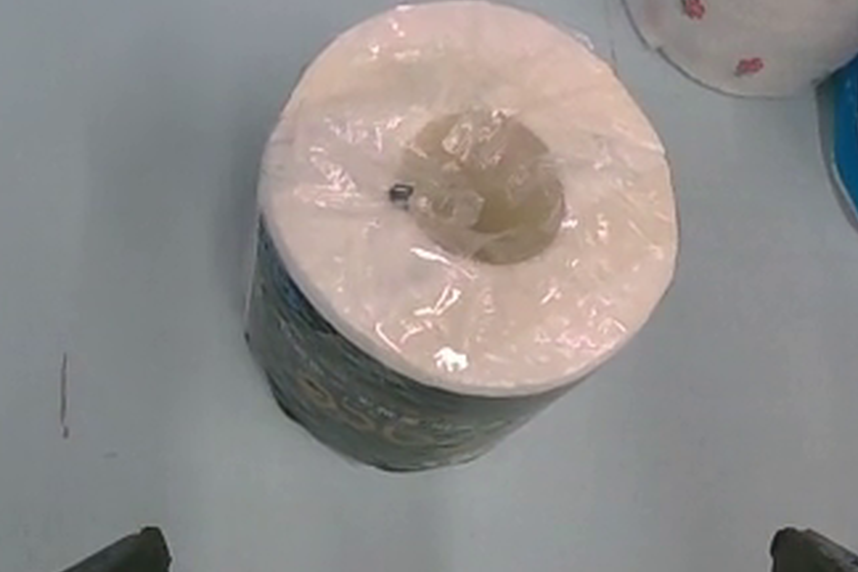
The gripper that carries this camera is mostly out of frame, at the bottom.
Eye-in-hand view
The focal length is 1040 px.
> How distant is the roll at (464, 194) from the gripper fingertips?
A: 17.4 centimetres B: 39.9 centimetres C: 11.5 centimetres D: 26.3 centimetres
C
